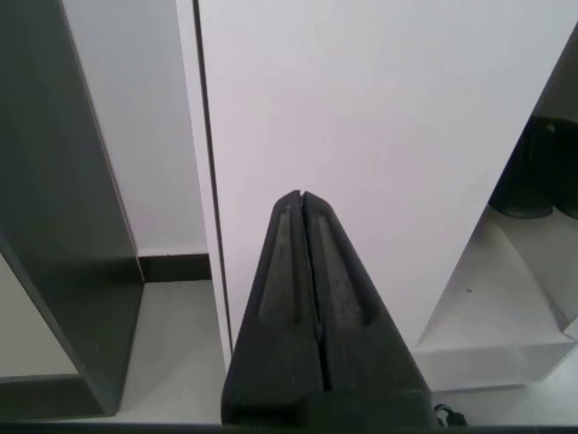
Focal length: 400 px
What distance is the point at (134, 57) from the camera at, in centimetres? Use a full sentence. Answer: The point at (134, 57) lies at roughly 44.5 centimeters from the camera.
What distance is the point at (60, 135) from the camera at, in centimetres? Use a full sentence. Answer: The point at (60, 135) lies at roughly 39.3 centimeters from the camera.
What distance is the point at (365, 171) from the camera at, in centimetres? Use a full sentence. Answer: The point at (365, 171) lies at roughly 29.0 centimeters from the camera.
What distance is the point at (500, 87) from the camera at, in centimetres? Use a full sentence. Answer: The point at (500, 87) lies at roughly 25.9 centimeters from the camera.
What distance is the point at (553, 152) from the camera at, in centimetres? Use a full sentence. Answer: The point at (553, 152) lies at roughly 42.3 centimeters from the camera.
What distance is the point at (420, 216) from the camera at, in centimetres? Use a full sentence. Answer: The point at (420, 216) lies at roughly 32.5 centimeters from the camera.
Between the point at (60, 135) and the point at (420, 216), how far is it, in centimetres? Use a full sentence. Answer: A string stretched from the point at (420, 216) to the point at (60, 135) would measure 35.9 centimeters.
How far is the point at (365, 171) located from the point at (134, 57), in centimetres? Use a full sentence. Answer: In the real scene, the point at (365, 171) and the point at (134, 57) are separated by 31.8 centimeters, point to point.
